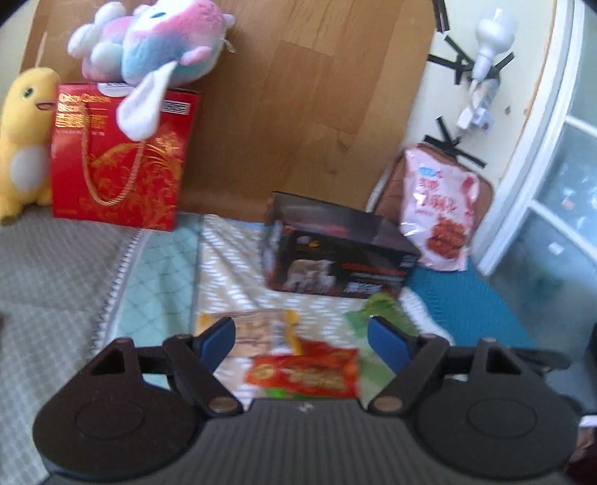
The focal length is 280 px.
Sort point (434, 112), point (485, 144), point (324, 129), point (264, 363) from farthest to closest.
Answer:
point (485, 144)
point (434, 112)
point (324, 129)
point (264, 363)

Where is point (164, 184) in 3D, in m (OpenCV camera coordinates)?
(-0.186, -0.096, 0.324)

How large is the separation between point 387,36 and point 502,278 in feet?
2.162

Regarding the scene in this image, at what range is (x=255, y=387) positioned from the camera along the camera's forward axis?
210 millimetres

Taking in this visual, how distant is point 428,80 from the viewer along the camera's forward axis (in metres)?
0.425

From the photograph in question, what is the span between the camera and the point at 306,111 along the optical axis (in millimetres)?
409

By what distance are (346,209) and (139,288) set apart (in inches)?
12.38

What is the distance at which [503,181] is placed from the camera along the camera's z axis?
61.2cm

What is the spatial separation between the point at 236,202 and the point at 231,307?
249 mm

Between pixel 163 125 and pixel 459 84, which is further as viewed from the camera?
pixel 459 84

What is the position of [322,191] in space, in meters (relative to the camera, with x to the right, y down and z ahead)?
(0.033, -0.125, 0.522)

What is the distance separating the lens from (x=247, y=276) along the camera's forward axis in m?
0.334

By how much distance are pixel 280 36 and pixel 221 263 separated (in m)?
0.351

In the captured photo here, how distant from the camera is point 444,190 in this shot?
48.3cm

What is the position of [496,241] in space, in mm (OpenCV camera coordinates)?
(535, -42, 643)

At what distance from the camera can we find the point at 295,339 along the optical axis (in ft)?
0.755

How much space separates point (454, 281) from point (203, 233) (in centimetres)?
47.4

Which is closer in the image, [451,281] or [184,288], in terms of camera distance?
[184,288]

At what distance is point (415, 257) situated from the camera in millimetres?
358

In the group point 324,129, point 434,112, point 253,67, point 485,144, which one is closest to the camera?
point 253,67

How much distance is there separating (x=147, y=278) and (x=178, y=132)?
17.9cm

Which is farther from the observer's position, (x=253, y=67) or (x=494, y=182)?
(x=494, y=182)

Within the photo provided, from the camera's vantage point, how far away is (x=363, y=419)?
0.174 feet
